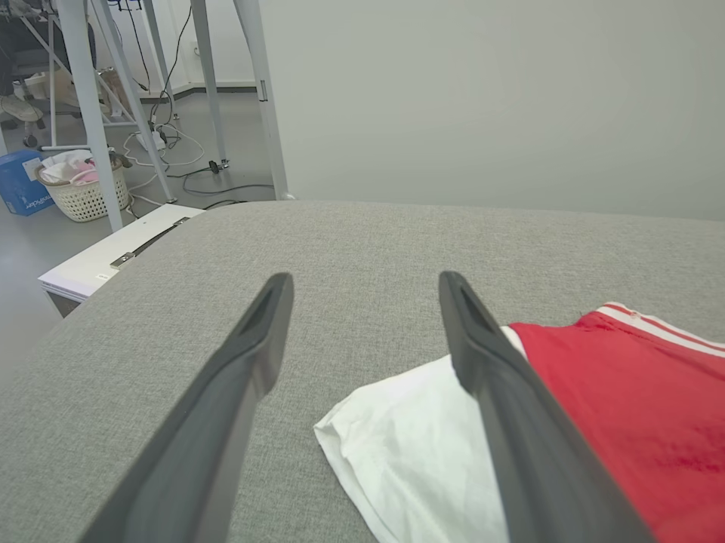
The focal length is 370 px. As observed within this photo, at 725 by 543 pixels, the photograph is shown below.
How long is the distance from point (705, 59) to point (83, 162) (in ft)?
5.245

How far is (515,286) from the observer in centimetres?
28.9

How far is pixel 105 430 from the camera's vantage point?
0.209 metres

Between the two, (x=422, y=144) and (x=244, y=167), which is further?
(x=244, y=167)

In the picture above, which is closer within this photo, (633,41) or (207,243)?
(207,243)

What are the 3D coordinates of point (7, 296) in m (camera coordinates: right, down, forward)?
(-0.933, 0.066, 0.907)

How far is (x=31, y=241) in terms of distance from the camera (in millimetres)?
1124

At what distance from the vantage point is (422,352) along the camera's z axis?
0.794ft

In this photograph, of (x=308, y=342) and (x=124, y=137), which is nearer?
(x=308, y=342)

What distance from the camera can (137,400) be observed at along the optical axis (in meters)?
0.225

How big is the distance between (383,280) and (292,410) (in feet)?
0.422

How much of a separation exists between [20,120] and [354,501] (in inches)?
118.98

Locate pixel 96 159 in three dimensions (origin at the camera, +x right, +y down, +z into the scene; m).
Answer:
(-0.690, -0.291, 0.906)

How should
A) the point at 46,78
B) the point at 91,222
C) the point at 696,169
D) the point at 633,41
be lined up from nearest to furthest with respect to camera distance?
the point at 633,41 < the point at 696,169 < the point at 91,222 < the point at 46,78

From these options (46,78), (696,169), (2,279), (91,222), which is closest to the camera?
(696,169)

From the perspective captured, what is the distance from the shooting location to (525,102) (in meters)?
0.542

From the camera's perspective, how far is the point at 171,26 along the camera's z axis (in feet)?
7.917

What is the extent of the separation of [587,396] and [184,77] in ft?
10.793

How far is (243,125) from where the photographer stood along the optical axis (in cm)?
209.3

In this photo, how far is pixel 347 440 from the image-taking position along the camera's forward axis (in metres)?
0.194

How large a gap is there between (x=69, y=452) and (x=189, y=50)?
3.177 metres

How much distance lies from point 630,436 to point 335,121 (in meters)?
0.585

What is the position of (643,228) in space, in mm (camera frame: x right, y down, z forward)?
(278, -43, 366)
